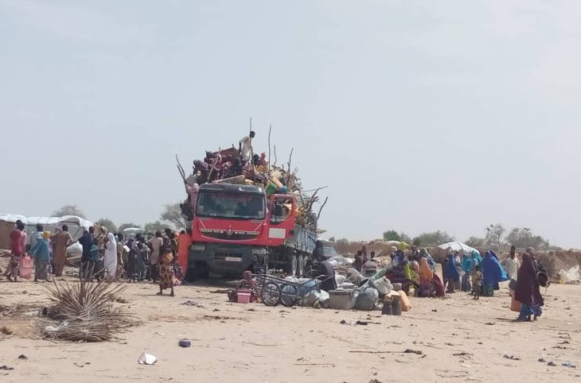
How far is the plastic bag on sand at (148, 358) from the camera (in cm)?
885.9
